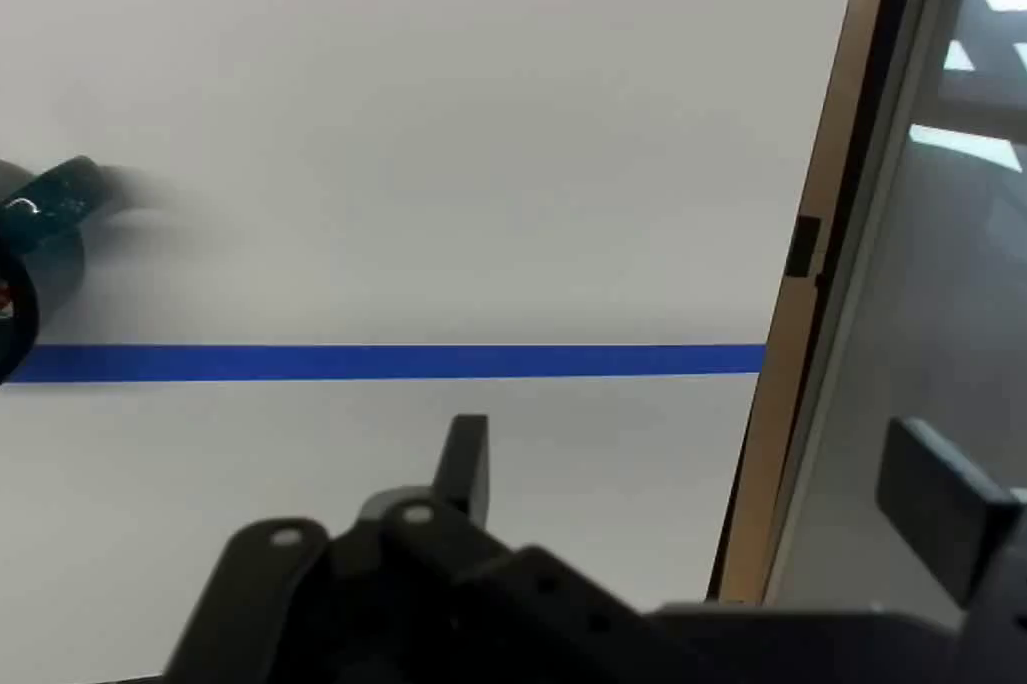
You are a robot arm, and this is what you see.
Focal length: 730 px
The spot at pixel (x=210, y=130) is 0 millimetres above the tabletop.
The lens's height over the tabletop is 449 millimetres.
